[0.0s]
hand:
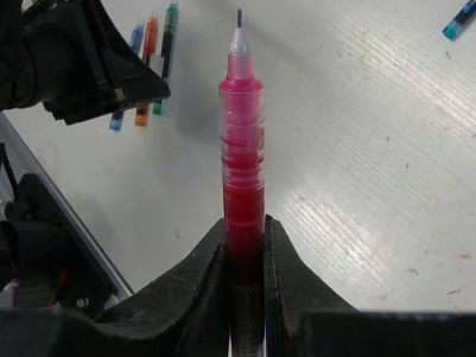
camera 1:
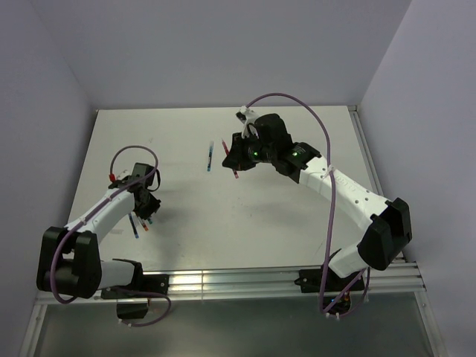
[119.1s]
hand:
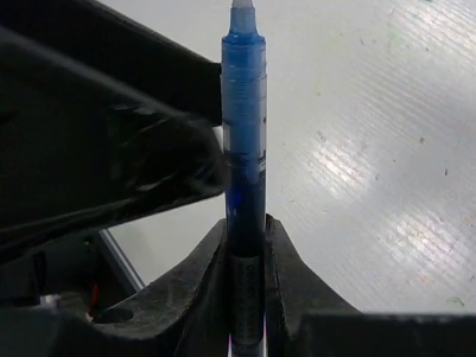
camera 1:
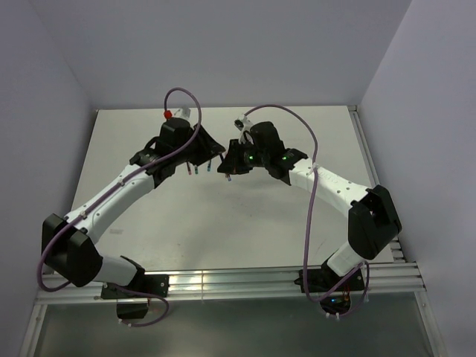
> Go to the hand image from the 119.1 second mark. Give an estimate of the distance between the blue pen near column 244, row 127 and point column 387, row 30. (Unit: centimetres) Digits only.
25.0
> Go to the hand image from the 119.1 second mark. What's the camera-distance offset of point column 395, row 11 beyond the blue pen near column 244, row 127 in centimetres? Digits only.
20.6
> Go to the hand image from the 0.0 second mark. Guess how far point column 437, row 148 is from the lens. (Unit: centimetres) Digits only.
33.8
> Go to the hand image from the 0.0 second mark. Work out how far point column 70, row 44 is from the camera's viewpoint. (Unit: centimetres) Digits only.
35.1
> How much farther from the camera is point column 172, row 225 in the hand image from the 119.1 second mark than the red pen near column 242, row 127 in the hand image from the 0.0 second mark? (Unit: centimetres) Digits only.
36.0
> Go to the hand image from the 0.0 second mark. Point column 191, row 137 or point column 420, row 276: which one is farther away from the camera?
point column 191, row 137
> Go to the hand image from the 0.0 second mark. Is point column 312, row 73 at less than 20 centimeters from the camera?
Nope
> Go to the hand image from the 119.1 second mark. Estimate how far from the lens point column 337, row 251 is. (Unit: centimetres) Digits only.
33.6
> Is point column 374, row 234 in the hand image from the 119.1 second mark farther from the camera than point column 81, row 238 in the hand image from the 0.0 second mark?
Nope
